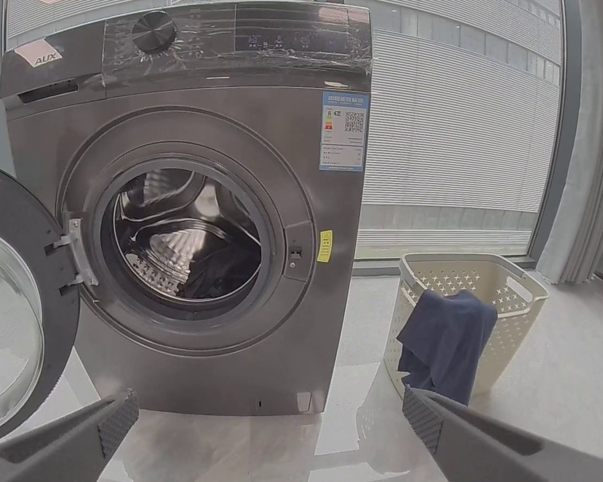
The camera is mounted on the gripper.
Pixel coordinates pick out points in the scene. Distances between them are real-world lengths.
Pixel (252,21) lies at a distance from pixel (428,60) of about 1125 millimetres.
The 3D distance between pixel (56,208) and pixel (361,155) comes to 501 millimetres.
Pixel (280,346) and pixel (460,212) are 1302 millimetres apart.
